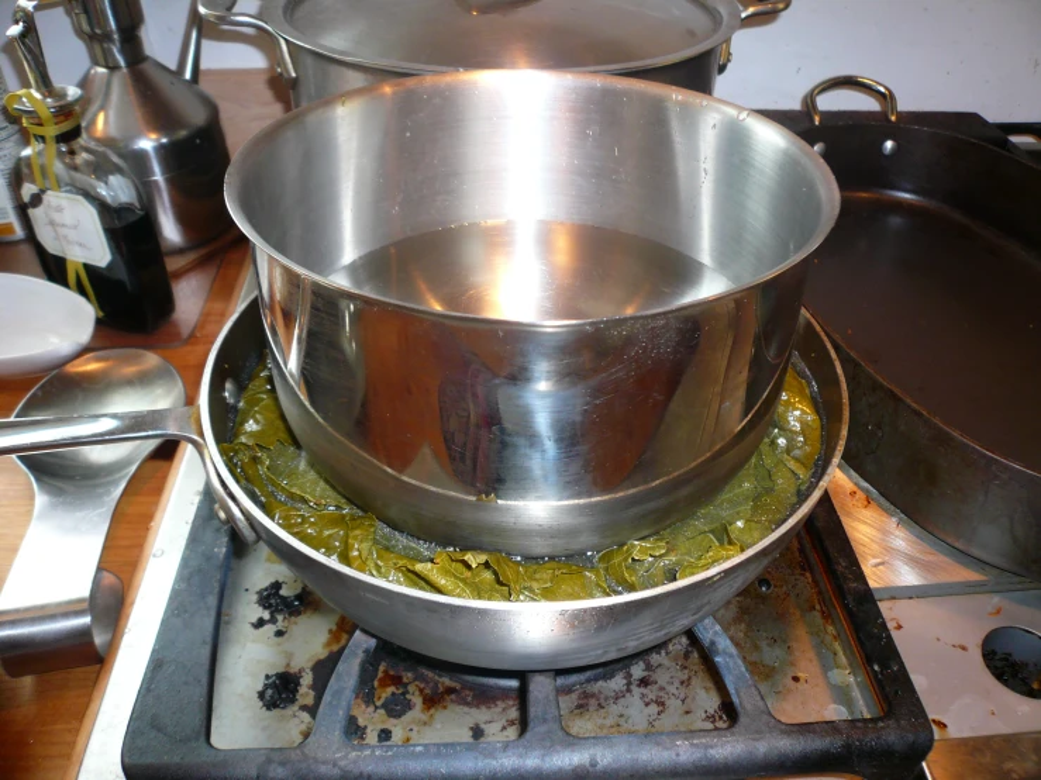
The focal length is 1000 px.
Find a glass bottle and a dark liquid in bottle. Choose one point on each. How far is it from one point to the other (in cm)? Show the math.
Glass bottle: at (85, 204), depth ≈ 49.0 cm
Dark liquid in bottle: at (123, 273), depth ≈ 52.2 cm
Gap in the image plane ≈ 3.1 cm
Depth gap = 52.2 - 49.0 = 3.2 cm
Straight-line distance = √(gap in the image plane² + depth gap²) = √(3.1² + 3.2²) = 4.5 cm
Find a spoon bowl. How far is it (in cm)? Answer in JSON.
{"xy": [102, 397], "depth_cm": 50.2}
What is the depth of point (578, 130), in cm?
44.9
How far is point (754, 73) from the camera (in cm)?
66.8
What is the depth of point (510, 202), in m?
0.48
